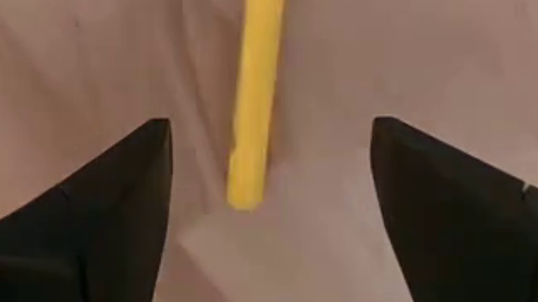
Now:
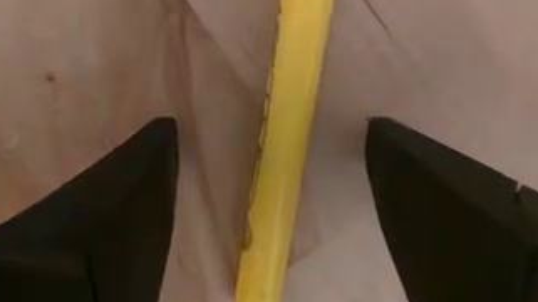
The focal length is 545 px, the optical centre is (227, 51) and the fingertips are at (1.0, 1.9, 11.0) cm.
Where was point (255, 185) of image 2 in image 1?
[237, 93]
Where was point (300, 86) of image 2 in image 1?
[268, 9]
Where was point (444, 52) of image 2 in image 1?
out of view
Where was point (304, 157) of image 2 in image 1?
[276, 65]
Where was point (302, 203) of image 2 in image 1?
[277, 108]
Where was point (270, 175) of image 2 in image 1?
[248, 83]
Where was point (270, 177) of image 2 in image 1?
[248, 84]
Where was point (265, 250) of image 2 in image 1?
[248, 147]
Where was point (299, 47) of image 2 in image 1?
out of view
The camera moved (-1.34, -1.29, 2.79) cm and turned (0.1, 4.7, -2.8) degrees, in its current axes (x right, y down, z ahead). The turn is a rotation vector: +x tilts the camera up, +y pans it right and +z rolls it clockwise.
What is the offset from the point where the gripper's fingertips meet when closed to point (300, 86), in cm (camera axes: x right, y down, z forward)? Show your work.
Same point in image 1: (268, 9)
Lens distortion: small
Without the rotation = (268, 9) rotated by (-0.1, -4.7, 2.8) degrees = (225, 11)
Shift in x = 225 − 300 = -75 px
Pixels from centre = 225 − 227 = -2 px
Depth = (focal length × move right − pixels from centre × move ahead) ÷ shift = (545 × (-1.34) − (-2) × 2.79) ÷ (-75) = (-730.3 − (-5.58)) ÷ (-75) = -724.72 ÷ (-75) = 9.7 cm
Right of the camera = (x − centre x) × depth ÷ focal length = (300 − 227) × 9.7 ÷ 545 = 1.3 cm
Down from the camera = (y − centre y) × depth ÷ focal length = (86 − 51) × 9.7 ÷ 545 = 0.6 cm
Offset = (right, down, depth) − fingertips = (1.3, 0.6, 9.7) − (1.0, 1.9, 11.0) = (0.3, -1.3, -1.3) cm
Between the fingers? maybe
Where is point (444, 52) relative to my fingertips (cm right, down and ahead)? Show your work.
Same point in image 1: out of view, so can't triangulate
Depth by eye ≈ 10.5 cm
Right of the camera = (x − centre x) × depth ÷ focal length = (444 − 227) × 10.5 ÷ 545 = 4.2 cm
Down from the camera = (y − centre y) × depth ÷ focal length = (52 − 51) × 10.5 ÷ 545 = 0.0 cm
Offset = (right, down, depth) − fingertips = (4.2, 0.0, 10.5) − (1.0, 1.9, 11.0) = (3.2, -1.9, -0.5) cm
Between the fingers? no
